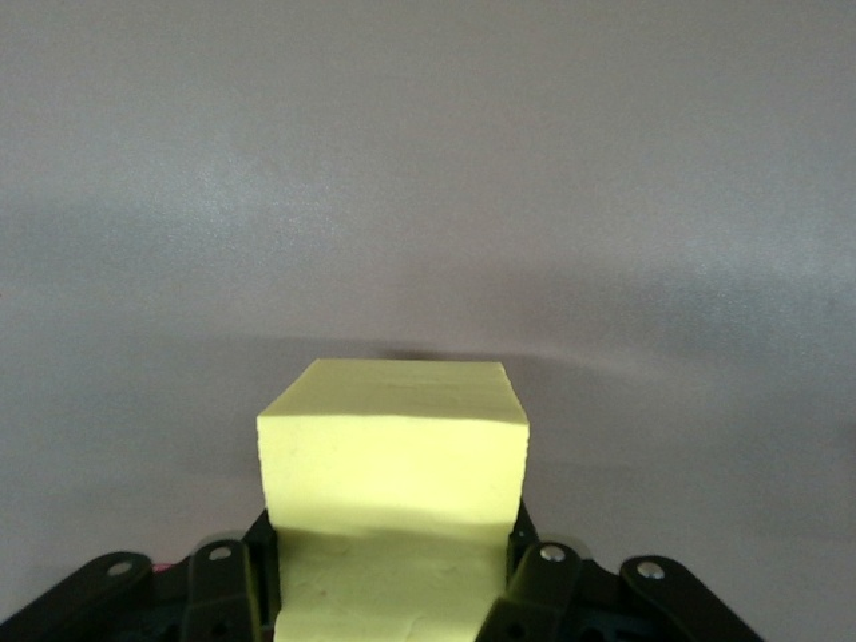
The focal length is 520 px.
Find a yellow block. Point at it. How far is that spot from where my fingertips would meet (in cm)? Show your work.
Where the fingertips would meet: pixel (399, 522), depth ≈ 16.4 cm
Yellow block: pixel (393, 460), depth ≈ 12.0 cm
Ahead = object depth - fingertip depth = 12.0 - 16.4 = -4.4 cm
Right of the fingertips ≈ 0.1 cm
Down from the fingertips ≈ -3.1 cm
Total distance = √(ahead² + right² + down²) = √((-4.4)² + 0.1² + (-3.1)²) = 5.4 cm
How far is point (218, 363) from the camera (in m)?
0.226
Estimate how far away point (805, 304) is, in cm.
21.0
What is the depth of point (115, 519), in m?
0.239
